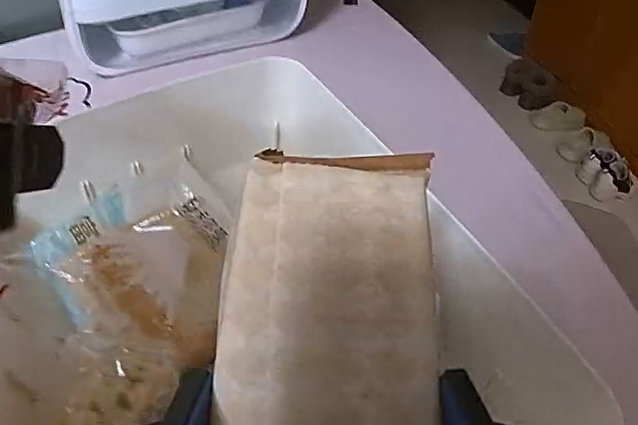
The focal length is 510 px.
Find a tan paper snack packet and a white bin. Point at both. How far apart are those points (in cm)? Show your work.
Tan paper snack packet: at (333, 358), depth ≈ 11.6 cm
White bin: at (533, 341), depth ≈ 21.9 cm
Gap in the image plane ≈ 9.6 cm
Depth gap = 21.9 − 11.6 = 10.3 cm
Distance = √(gap in the image plane² + depth gap²) = √(9.6² + 10.3²) = 14.1 cm
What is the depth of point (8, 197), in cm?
7.1
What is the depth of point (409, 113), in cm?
45.5
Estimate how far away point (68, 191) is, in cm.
31.1
